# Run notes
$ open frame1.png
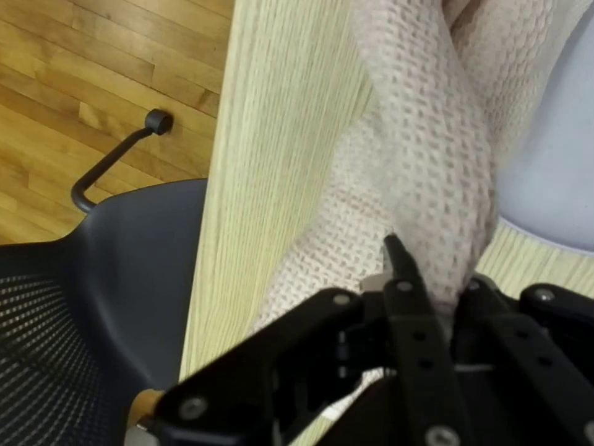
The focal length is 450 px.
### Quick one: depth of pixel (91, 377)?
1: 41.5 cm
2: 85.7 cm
2

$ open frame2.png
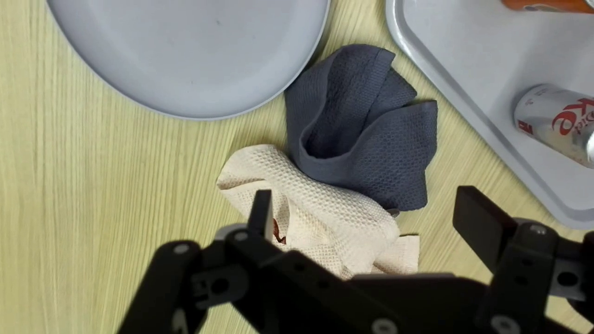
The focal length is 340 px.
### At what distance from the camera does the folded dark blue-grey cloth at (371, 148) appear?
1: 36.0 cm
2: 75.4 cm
1

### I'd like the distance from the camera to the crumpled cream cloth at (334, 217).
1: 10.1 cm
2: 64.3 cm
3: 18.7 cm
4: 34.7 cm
4

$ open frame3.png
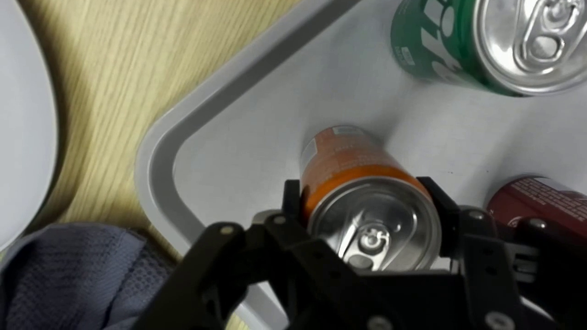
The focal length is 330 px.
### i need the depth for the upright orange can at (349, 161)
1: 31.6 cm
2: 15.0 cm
2

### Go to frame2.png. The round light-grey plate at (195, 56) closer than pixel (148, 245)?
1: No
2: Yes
2

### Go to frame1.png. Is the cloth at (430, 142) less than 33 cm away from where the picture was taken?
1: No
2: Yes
2

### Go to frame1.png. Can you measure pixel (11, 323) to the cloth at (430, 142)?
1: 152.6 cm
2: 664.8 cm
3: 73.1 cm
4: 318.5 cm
3

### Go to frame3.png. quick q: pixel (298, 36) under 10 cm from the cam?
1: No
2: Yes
1

